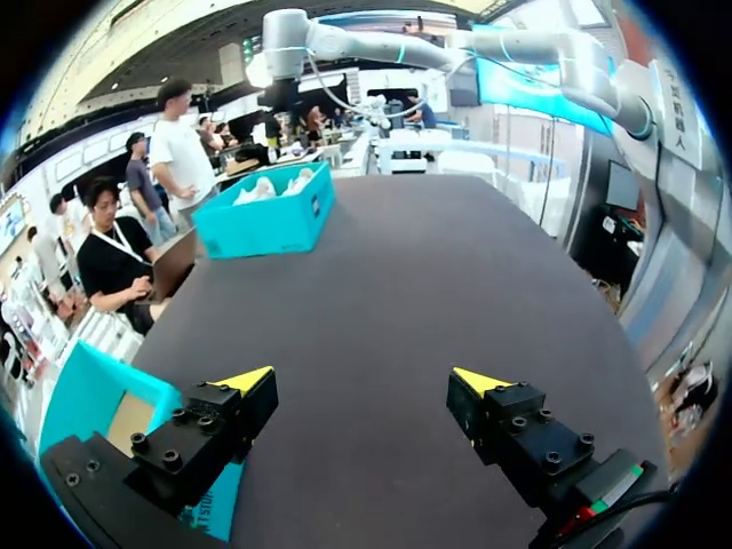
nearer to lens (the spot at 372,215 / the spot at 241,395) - the spot at 241,395
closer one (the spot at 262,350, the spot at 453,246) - the spot at 262,350
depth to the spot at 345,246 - 21.3 in
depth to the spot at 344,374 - 11.5 in
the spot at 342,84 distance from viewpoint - 191.3 in
